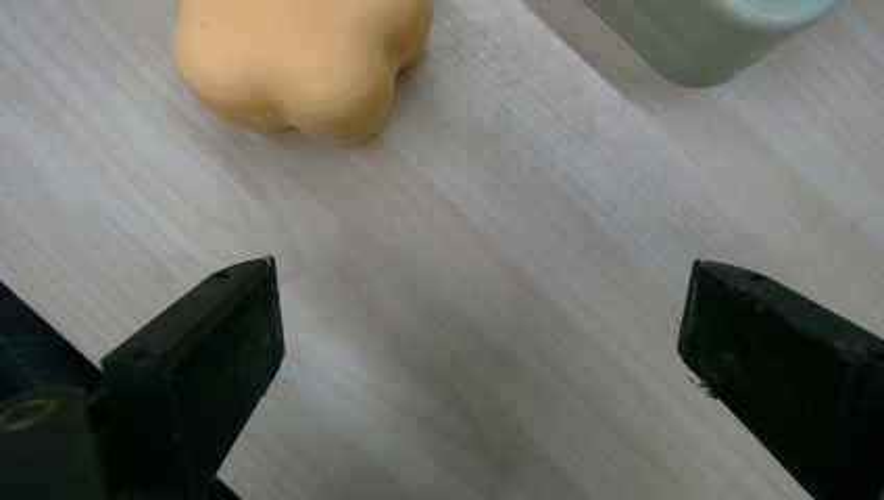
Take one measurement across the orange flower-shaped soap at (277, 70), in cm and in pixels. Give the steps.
Real size ≈ 5.0 cm
Edges: (180, 70), (397, 70)
Size in pixels = 397 − 180 = 217 px
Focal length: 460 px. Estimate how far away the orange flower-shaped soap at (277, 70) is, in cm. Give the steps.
Distance = focal length × real size / size in pixels = 460 × 5.0 / 217 = 10.6 cm
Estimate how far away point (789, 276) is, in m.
0.14
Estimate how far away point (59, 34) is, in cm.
13.4
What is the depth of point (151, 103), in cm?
13.5
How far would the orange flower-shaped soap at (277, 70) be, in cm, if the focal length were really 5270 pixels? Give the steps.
Distance = focal length × real size / size in pixels = 5270 × 5.0 / 217 = 121.4 cm
